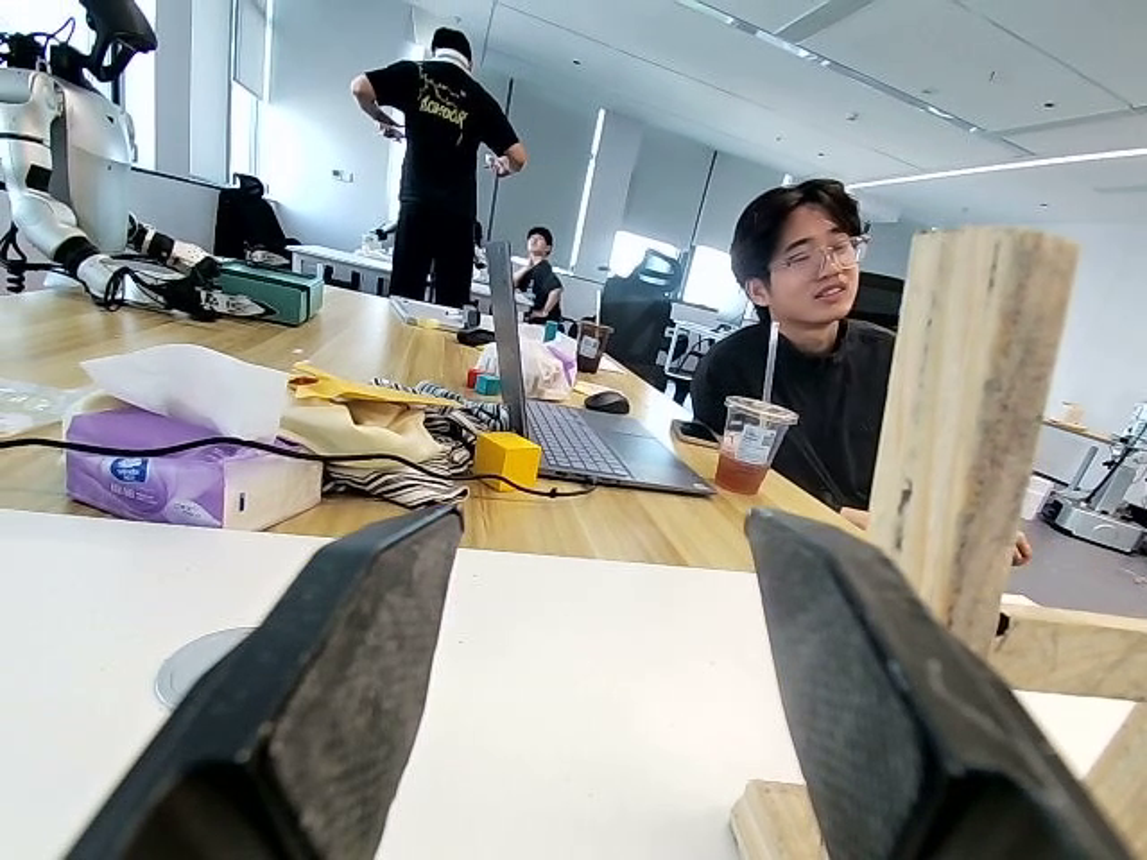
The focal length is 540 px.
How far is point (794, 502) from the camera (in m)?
0.675
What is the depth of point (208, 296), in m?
0.835
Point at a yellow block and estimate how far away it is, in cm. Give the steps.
Location: (508, 454)
Edge pixels: (474, 462), (540, 462)
Size in pixels = 540 - 474 = 66 px
True size ~ 6.4 cm
Depth = focal length * true size / size in pixels = 540 * 6.4 / 66 = 52.4 cm
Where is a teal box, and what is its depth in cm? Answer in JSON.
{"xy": [269, 292], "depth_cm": 89.4}
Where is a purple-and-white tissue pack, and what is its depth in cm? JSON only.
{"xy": [160, 481], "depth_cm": 33.8}
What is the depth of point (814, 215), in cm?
90.3
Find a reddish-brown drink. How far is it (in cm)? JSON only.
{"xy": [744, 470], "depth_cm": 65.9}
